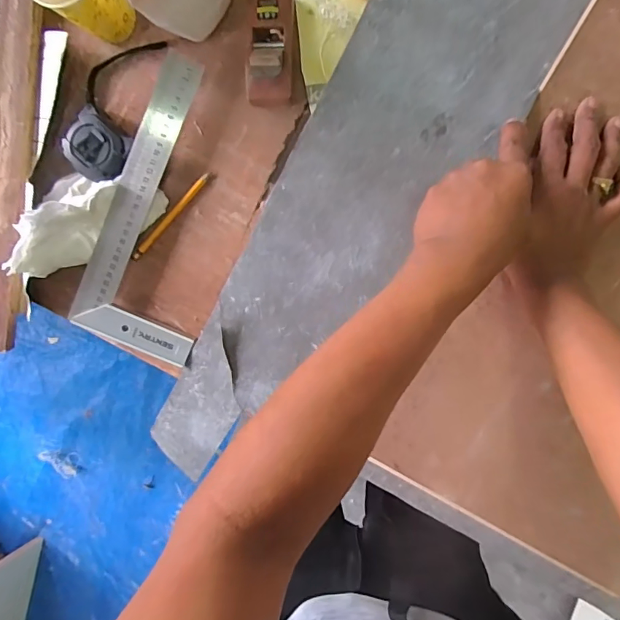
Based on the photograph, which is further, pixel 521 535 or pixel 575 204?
pixel 521 535

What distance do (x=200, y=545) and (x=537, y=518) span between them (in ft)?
1.33

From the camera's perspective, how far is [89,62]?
0.47 meters

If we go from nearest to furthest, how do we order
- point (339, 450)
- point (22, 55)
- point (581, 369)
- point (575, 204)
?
point (339, 450)
point (581, 369)
point (575, 204)
point (22, 55)

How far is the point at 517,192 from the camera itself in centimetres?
35.0

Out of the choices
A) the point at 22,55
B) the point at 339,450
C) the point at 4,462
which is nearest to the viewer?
the point at 339,450

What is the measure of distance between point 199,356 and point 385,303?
26.4 cm

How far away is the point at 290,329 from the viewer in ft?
1.63

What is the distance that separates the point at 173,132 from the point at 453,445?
445 mm

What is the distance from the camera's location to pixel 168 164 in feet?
1.55

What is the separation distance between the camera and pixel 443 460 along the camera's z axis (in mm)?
485

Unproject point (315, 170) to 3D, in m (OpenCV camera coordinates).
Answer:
(0.006, -0.145, 0.459)

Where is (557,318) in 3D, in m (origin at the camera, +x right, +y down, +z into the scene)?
(0.209, 0.007, 0.373)

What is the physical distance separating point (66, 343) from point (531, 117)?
1385 mm

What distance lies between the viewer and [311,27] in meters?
0.45

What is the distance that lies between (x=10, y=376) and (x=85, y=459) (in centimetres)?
35.3

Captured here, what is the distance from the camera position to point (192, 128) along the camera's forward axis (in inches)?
18.62

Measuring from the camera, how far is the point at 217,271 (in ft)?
1.62

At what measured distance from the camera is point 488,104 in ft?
1.46

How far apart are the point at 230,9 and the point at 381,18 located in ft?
0.51

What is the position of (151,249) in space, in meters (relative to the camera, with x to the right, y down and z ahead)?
(-0.178, -0.067, 0.496)

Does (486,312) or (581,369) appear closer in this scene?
(581,369)

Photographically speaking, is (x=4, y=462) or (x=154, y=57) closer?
(x=154, y=57)
